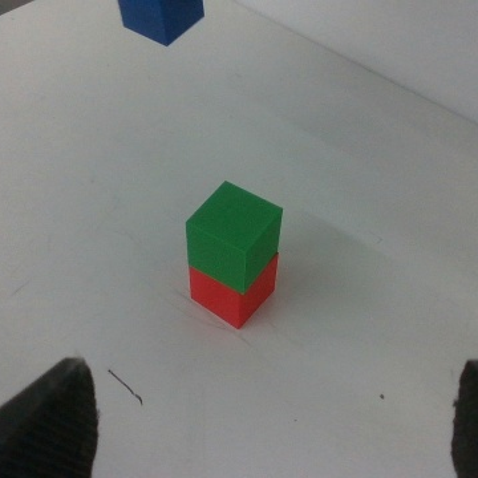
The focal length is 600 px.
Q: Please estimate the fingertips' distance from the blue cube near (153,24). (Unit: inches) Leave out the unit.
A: 16.7
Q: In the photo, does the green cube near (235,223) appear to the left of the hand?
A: Yes.
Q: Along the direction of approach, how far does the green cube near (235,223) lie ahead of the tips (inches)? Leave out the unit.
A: 11.4
